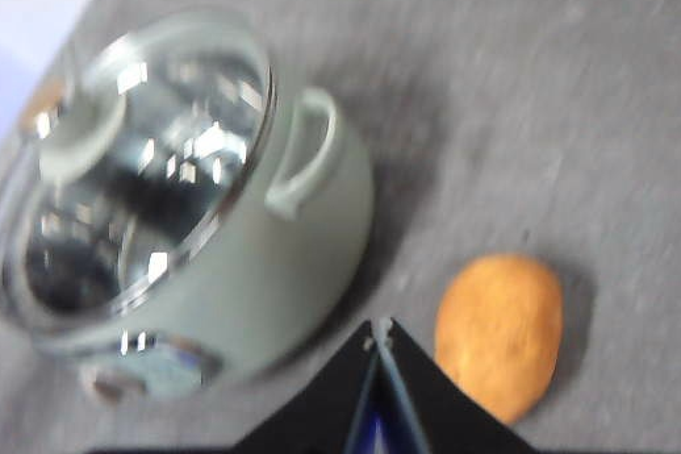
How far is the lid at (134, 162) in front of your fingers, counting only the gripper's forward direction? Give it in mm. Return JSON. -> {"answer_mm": 327}
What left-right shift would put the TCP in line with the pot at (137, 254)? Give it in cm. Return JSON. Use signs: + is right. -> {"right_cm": -19}
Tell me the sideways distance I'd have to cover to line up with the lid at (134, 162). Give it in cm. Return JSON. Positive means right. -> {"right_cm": -19}
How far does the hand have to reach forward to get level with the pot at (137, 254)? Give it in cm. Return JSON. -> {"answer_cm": 32}
